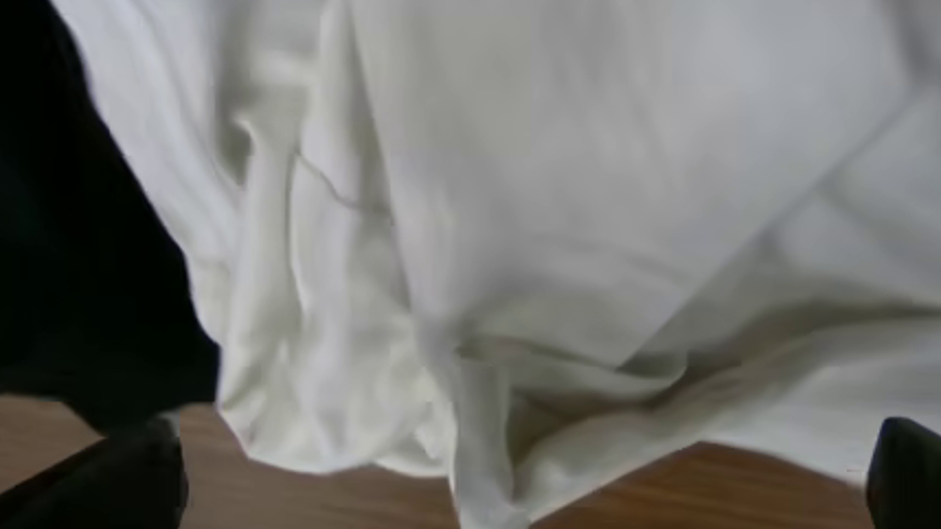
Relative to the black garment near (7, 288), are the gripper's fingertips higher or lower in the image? Lower.
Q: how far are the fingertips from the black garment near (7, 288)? 13.0 cm.
